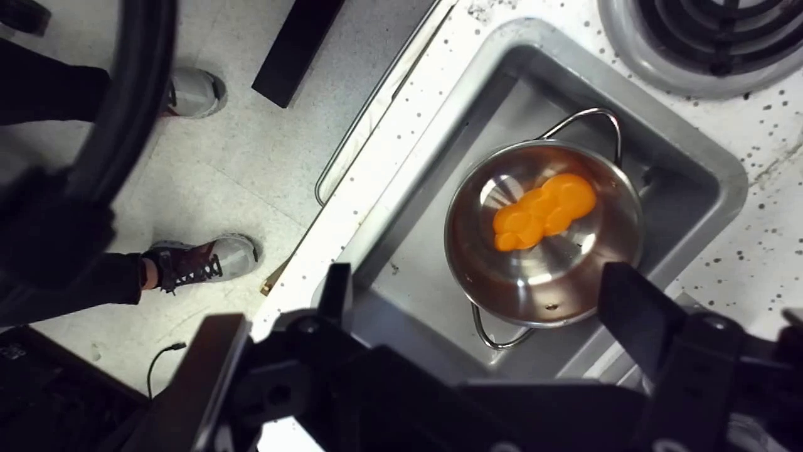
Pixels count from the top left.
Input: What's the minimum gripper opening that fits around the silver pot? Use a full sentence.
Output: The real-world width of the silver pot is close to 130mm.
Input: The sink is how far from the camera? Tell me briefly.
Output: Judging by eye, the sink is 392mm from the camera.
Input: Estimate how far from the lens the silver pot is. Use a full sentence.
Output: The camera's distance to the silver pot comes out to 344mm.
